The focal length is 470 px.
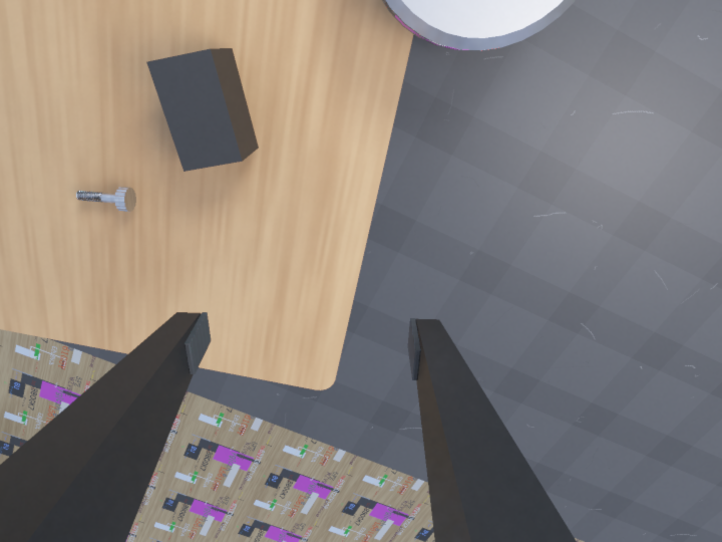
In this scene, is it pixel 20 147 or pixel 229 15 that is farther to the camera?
pixel 20 147

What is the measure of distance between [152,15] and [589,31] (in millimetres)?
183

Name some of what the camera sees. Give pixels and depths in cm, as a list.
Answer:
- block (205,107): 18.9 cm
- bolt (120,198): 22.5 cm

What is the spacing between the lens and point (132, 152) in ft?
0.74

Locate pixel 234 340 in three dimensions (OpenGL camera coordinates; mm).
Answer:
(-73, -40, -271)

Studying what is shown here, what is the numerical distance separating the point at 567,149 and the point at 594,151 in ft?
0.04

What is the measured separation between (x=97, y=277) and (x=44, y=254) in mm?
29

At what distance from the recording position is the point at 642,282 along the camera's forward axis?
0.802 ft

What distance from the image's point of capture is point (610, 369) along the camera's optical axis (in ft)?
0.88

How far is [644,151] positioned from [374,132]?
0.404ft

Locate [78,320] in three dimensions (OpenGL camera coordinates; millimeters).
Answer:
(-161, -28, -270)

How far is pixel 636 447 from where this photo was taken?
29.2 cm

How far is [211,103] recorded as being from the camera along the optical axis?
18.8 cm

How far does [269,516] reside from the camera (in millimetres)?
1396

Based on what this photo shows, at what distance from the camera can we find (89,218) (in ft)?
0.80

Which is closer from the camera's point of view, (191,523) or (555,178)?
(555,178)

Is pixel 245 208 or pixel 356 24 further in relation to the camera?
pixel 245 208

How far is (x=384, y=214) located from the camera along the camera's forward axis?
235 millimetres
